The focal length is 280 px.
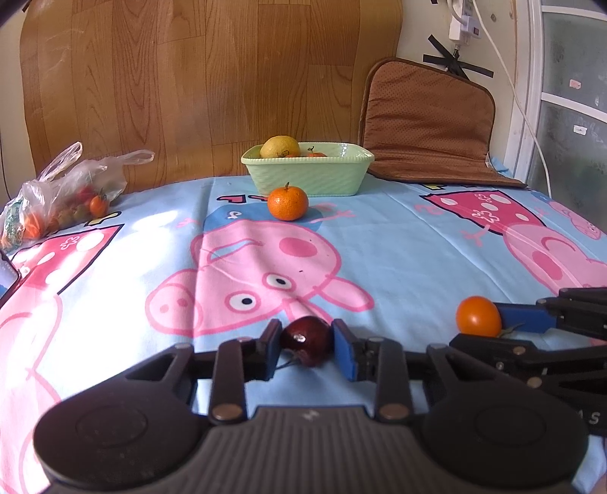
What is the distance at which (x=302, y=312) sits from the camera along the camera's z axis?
0.591 ft

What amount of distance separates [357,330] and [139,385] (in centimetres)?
13.3

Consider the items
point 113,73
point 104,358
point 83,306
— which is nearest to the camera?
point 104,358

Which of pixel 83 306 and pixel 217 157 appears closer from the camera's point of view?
pixel 83 306

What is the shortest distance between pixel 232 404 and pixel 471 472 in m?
0.056

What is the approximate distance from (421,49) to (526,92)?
34.8 cm

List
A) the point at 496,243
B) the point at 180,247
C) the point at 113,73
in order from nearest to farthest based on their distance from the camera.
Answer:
1. the point at 180,247
2. the point at 496,243
3. the point at 113,73

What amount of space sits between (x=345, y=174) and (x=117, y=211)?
32.8cm

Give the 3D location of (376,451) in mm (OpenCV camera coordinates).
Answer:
(13, 38, 46)

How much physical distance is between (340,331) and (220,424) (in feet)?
0.280

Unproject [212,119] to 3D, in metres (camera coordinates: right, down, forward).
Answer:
(-0.175, -0.252, 0.437)

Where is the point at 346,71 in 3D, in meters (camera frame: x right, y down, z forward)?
(0.067, -0.353, 0.440)

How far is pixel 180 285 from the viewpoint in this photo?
0.649 ft

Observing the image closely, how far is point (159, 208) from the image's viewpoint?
33.5 cm

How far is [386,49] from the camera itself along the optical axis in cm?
41.9

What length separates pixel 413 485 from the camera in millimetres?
37

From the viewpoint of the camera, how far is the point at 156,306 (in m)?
0.178

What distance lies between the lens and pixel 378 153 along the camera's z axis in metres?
0.530

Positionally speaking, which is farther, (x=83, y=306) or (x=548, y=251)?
(x=548, y=251)

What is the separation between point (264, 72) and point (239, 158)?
167 millimetres

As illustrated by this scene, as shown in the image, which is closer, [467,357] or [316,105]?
[467,357]

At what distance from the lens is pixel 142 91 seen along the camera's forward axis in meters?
0.367

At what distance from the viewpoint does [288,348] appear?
0.458 feet
